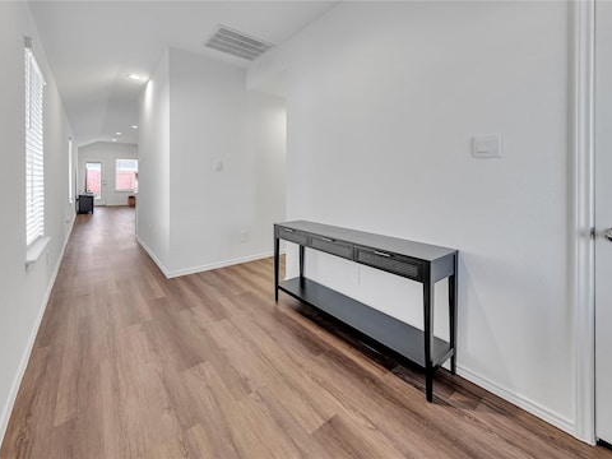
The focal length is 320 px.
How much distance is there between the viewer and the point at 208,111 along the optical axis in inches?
157

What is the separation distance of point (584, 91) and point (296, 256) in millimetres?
2570

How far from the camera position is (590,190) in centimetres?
140

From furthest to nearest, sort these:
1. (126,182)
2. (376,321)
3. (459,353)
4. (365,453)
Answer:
(126,182) > (376,321) > (459,353) > (365,453)

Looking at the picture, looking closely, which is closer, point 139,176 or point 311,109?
point 311,109

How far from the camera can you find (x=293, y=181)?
330 cm

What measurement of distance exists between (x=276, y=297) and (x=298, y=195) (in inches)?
41.4

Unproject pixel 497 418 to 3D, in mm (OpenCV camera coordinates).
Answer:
(958, 945, 1587)

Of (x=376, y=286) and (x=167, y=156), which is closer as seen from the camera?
(x=376, y=286)

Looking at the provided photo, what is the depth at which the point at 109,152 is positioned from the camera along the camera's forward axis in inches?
515

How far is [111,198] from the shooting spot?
44.3ft

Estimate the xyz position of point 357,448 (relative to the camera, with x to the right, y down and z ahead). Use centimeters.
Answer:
(23, 98, 141)

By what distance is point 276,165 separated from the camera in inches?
185

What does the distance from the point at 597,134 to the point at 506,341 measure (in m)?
1.08

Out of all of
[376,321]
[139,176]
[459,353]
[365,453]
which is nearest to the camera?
[365,453]

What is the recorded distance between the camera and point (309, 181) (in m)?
3.08

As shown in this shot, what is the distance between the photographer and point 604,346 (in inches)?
55.0

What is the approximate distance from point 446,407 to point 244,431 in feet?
3.44

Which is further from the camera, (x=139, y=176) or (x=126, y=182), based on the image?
(x=126, y=182)

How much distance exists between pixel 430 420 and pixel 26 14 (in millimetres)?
3837

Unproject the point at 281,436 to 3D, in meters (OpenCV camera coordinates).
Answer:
(-0.12, 0.97, 1.47)

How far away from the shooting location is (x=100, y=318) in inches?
106

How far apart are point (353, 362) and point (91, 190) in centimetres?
1480
